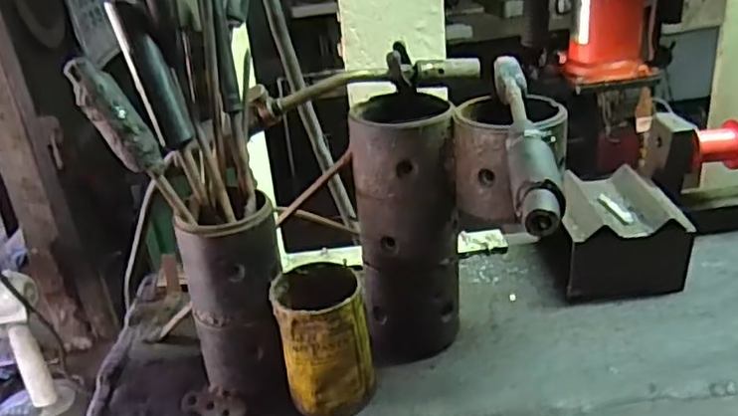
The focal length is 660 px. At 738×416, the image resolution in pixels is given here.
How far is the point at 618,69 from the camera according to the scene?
948 millimetres

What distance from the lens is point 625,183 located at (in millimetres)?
709

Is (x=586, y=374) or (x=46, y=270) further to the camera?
(x=46, y=270)

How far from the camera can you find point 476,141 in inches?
19.96

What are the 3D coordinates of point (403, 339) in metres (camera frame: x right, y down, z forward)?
(0.032, 0.122, 0.610)

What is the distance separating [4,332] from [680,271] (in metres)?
1.706

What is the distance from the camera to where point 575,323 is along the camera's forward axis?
64.1 centimetres

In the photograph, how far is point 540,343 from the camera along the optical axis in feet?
2.035

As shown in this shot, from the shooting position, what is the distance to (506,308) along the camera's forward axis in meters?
0.672

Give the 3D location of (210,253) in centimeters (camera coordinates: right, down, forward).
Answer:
(-12.5, 3.6, 51.9)

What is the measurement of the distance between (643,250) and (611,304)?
64mm

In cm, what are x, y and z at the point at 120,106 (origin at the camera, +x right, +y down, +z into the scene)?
(-18.9, -7.7, 50.0)

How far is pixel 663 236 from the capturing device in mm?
645

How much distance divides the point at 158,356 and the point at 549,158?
17.35 inches

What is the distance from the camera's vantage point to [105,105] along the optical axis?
492 millimetres

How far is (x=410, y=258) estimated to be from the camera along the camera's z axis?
0.568 metres

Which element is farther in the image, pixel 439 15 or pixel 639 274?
pixel 439 15

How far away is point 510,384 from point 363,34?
455 mm

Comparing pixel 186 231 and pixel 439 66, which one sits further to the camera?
pixel 439 66

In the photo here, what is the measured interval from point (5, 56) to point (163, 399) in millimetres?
1469

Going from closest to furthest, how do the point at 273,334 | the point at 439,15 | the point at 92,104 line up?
the point at 92,104 < the point at 273,334 < the point at 439,15

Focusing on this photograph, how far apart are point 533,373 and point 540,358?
0.069 feet

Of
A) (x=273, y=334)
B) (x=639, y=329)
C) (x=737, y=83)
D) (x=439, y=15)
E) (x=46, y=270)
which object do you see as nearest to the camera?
(x=273, y=334)
